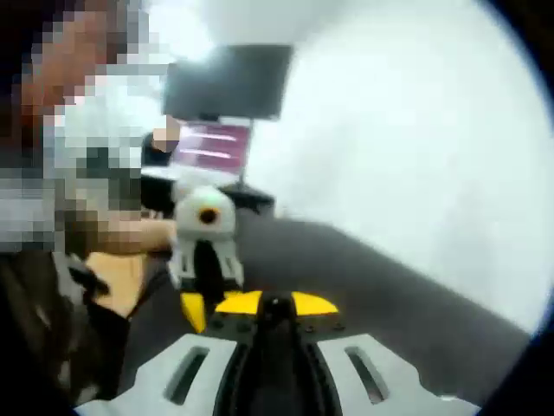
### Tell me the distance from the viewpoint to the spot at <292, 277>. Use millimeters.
320 millimeters

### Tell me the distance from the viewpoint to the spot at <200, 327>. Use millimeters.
139 millimeters

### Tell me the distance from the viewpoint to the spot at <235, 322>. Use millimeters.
68 millimeters

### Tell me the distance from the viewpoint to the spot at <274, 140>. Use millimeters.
1491 millimeters

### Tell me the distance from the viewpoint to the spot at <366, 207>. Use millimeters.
710 millimeters

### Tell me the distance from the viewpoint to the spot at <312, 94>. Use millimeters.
1047 millimeters

